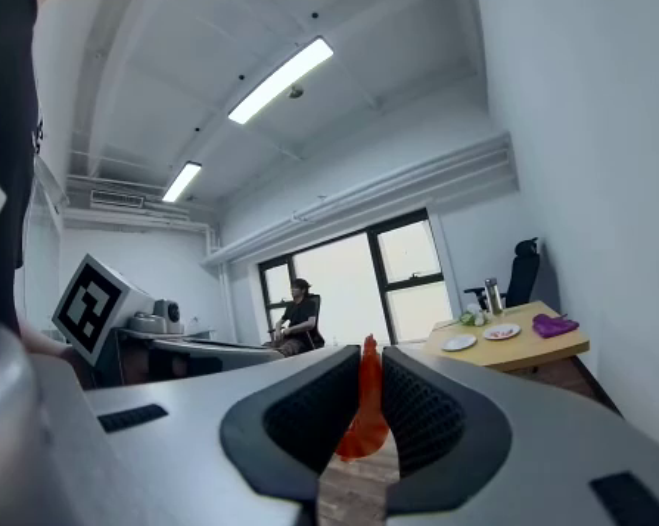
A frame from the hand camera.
* **camera-to-point (553,195) distance:** 1.0 m
* **more distant: point (243,187) or point (406,133):** point (243,187)
* **est. distance point (543,289) to point (501,99):** 1.8 m
* **distance point (243,187) to point (291,102):** 2.2 m
